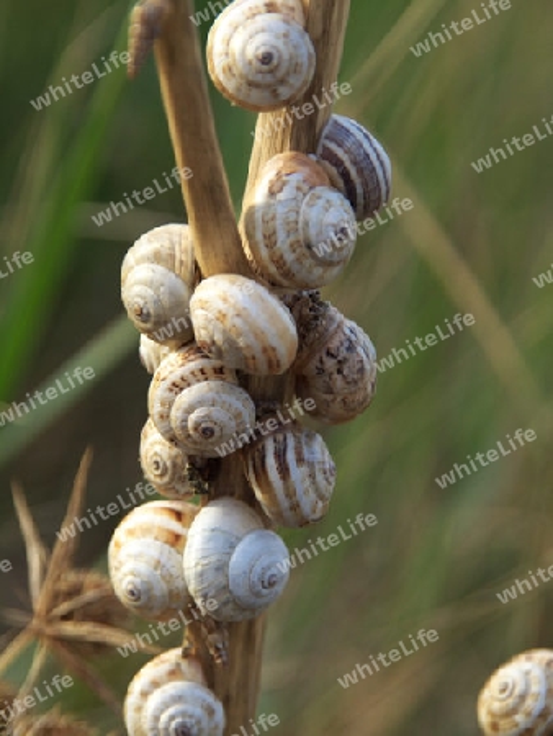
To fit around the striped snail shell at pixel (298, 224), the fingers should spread 0.014 meters.
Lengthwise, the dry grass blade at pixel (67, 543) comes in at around 0.022 meters.
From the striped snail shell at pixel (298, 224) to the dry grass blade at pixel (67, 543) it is 0.064 meters.
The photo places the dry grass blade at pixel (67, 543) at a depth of 0.226 meters.
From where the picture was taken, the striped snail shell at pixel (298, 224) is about 0.184 meters away.
